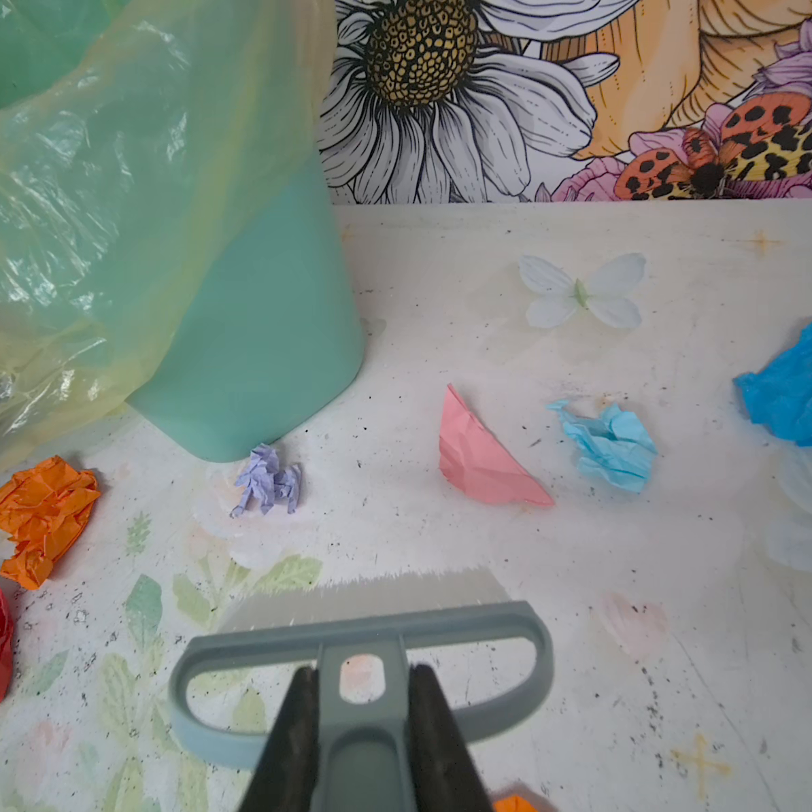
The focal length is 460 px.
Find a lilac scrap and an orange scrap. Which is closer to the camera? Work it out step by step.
Lilac scrap: at (271, 483), depth ≈ 35.1 cm
Orange scrap: at (39, 505), depth ≈ 39.3 cm
Compare the depths: 35.1 < 39.3
Answer: lilac scrap
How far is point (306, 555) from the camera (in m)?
0.338
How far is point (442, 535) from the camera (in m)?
0.321
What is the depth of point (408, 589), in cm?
31.0
